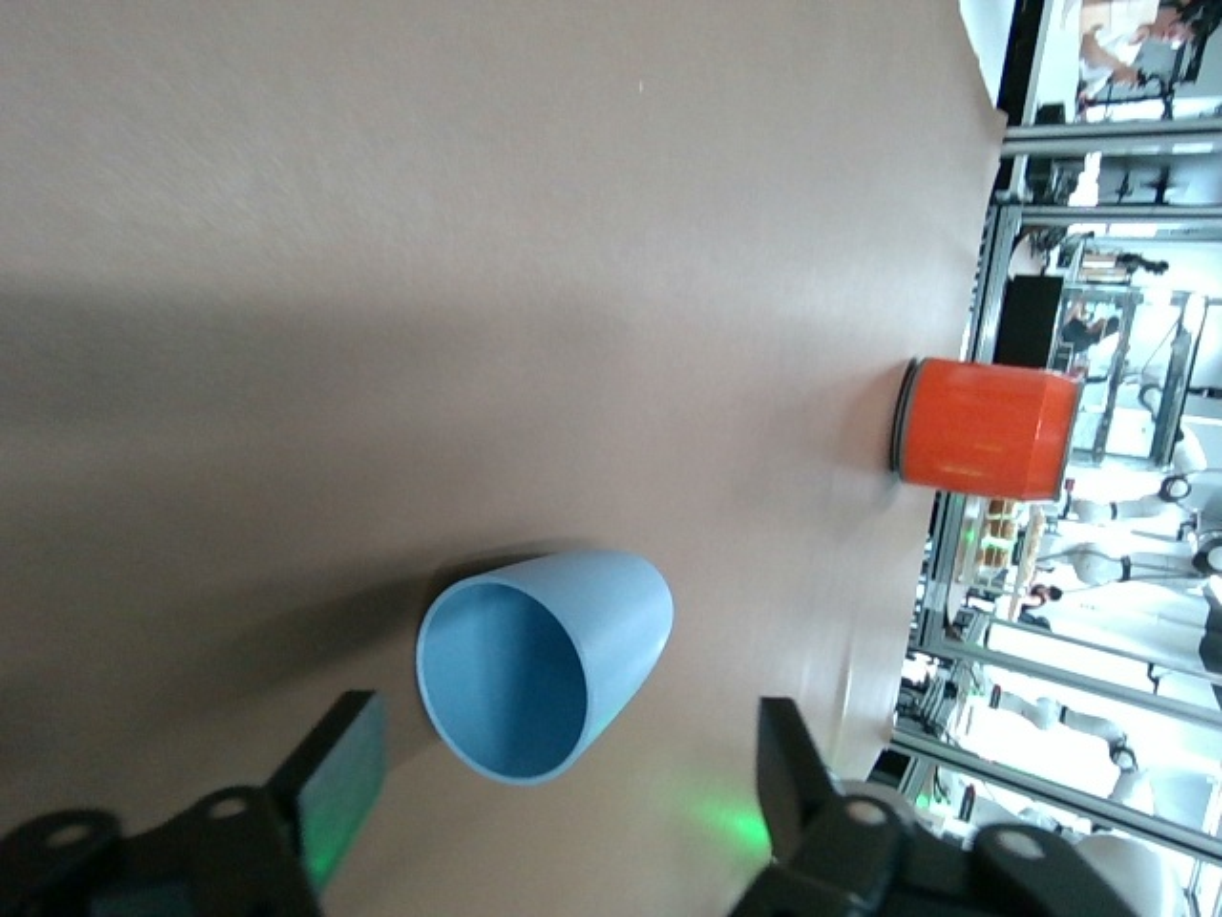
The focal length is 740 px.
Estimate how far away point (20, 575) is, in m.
0.171
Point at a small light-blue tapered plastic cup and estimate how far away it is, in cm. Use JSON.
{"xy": [541, 648], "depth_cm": 34.2}
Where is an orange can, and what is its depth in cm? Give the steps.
Location: (982, 428)
Opposite edges: (974, 494), (993, 366)
Apparent span = √((993 − 974)² + (494 − 366)²) = 129 px
Real span ≈ 16.9 cm
Depth = focal length × real span / apparent span = 740 × 16.9 / 129 = 96.9 cm
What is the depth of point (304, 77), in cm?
20.8
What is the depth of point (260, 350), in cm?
21.2
